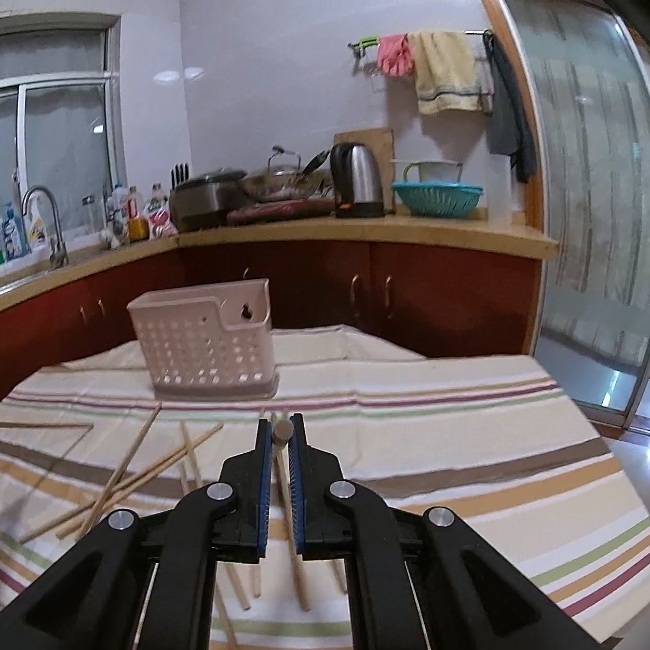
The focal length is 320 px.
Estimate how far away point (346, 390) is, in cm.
41.0
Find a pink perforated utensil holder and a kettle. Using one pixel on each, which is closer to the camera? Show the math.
Pink perforated utensil holder: pixel (205, 338), depth ~ 38.9 cm
Kettle: pixel (355, 172), depth ~ 74.8 cm
Compare the depths: 38.9 < 74.8
Closer to the camera: pink perforated utensil holder
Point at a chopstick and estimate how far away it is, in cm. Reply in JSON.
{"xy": [104, 495], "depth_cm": 27.4}
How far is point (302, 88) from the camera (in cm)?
105.4
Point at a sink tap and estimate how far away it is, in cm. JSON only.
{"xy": [58, 256], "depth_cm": 105.3}
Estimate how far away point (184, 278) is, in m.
1.12
